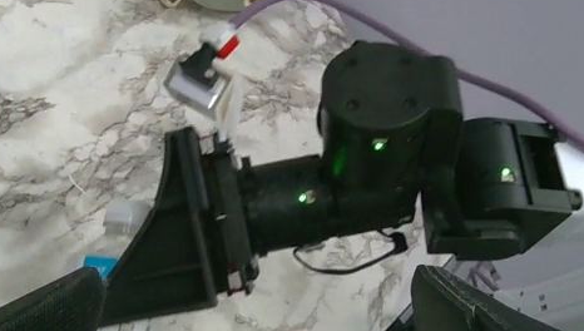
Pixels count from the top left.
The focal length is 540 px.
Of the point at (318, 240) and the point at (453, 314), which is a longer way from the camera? The point at (318, 240)
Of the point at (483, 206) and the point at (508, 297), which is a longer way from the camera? The point at (508, 297)
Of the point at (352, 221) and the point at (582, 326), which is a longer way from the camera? The point at (582, 326)
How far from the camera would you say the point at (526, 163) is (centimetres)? Around 32.4 cm
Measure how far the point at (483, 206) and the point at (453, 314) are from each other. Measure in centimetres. Around 21.0 cm
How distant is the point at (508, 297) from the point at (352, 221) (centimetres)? Around 36.3 cm
